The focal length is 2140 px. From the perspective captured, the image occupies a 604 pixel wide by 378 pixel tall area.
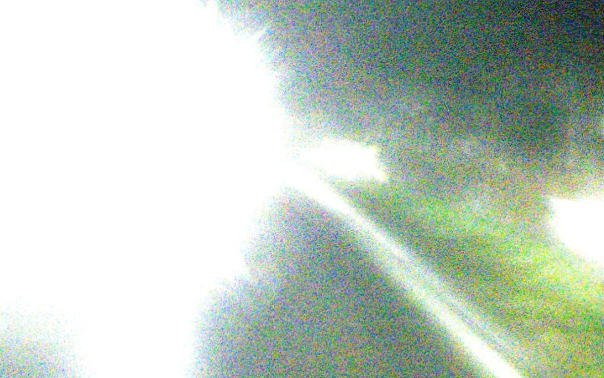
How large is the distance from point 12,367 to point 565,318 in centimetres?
450

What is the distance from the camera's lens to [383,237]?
27.2 meters

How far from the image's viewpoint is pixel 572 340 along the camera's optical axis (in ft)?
44.9

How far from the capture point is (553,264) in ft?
64.7

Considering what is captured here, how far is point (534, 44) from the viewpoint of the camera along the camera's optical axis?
26.6 m

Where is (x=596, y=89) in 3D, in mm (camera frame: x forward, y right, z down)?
(19921, 2737, -911)

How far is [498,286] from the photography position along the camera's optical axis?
1814cm

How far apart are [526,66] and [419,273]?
5.54 m

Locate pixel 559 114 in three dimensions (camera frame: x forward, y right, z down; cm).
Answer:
(2306, 277, -79)

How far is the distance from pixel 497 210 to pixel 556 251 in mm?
6465

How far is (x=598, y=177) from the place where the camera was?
65.7ft

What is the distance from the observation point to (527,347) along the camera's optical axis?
46.0 feet

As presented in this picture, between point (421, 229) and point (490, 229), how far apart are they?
7.59 ft

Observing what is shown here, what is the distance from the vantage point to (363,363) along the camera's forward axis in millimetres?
13548

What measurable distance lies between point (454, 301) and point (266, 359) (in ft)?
14.6

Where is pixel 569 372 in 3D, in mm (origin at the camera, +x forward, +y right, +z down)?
(12875, 1602, 1086)

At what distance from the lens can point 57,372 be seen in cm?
1306
